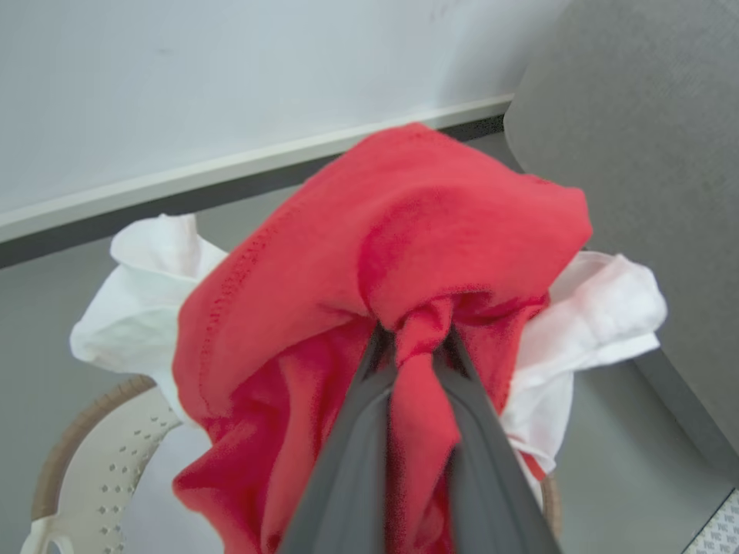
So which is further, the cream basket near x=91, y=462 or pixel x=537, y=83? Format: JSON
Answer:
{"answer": "pixel x=537, y=83"}
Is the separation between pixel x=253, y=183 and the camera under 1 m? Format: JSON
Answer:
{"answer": true}
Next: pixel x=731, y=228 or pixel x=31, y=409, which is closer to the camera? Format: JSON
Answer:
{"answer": "pixel x=731, y=228"}
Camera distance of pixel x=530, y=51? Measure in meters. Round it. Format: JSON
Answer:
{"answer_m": 0.52}
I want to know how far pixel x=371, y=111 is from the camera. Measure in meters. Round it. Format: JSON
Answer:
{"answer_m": 0.49}
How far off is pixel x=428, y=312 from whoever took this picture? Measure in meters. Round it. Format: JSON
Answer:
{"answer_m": 0.09}
